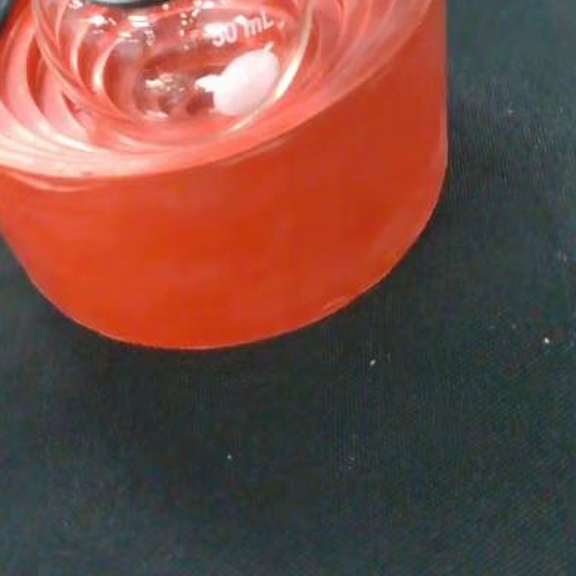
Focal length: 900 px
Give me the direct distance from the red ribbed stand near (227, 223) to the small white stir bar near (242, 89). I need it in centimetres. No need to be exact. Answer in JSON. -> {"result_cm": 3}
